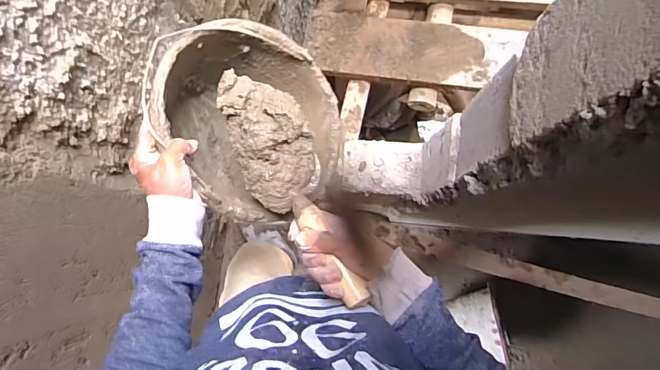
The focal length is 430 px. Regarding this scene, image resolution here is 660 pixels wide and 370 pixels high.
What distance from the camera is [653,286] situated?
1.396 meters

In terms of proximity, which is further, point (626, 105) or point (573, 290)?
point (573, 290)

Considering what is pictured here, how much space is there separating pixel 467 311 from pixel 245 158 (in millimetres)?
937

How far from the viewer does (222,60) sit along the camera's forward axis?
60.4 centimetres

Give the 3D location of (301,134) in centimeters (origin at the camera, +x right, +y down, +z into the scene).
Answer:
(-3.6, -6.1, 52.0)

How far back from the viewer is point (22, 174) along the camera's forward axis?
0.474m

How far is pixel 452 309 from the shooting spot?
1.248 m

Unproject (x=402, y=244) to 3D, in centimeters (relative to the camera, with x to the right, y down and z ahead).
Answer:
(20.2, 17.0, 123.6)

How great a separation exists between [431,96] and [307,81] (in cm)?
78.5

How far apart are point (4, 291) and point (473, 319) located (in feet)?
3.556

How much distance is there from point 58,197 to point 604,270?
1.541m

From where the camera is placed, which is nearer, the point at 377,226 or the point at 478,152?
the point at 478,152

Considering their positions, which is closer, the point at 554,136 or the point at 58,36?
the point at 554,136

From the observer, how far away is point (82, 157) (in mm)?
596

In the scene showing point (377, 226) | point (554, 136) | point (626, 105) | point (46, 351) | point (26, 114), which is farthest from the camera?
point (377, 226)

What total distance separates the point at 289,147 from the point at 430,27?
92.6 centimetres

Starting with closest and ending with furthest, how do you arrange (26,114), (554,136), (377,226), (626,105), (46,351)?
(626,105), (554,136), (26,114), (46,351), (377,226)

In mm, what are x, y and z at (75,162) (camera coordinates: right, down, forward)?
(-361, -32, 578)

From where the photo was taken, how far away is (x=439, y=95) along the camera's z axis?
4.312 feet

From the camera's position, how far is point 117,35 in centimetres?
65.3

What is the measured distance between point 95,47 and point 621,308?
1468 mm

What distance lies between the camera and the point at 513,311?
4.256ft

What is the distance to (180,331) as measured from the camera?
0.445 metres
